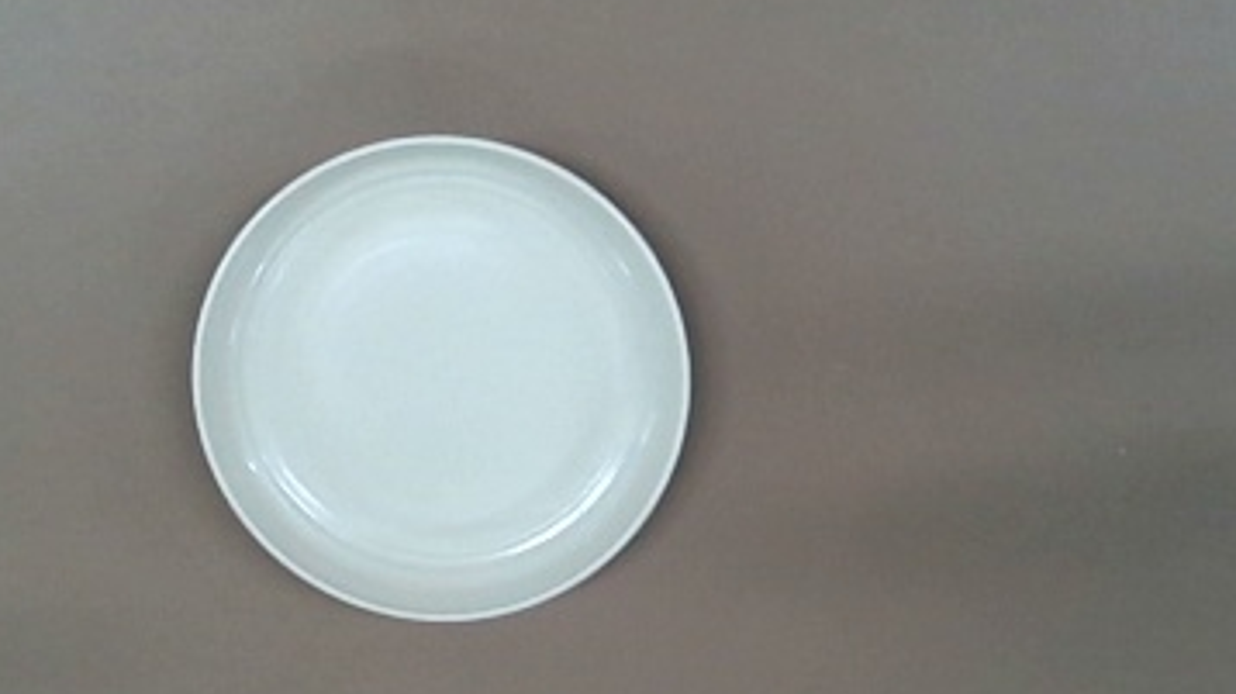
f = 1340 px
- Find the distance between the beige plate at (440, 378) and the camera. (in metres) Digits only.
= 0.553
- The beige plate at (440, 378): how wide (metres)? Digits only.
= 0.201
